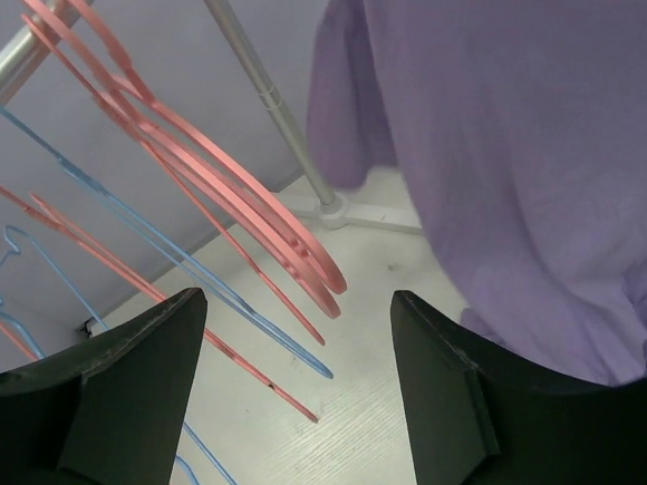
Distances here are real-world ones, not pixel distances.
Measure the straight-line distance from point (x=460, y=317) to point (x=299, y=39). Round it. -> ~47 cm
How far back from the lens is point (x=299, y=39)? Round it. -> ~66 cm
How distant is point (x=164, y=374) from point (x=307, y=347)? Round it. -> ~52 cm
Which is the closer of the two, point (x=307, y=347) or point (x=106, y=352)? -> point (x=106, y=352)
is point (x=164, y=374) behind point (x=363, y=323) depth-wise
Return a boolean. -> false
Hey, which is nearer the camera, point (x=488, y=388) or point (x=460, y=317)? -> point (x=488, y=388)
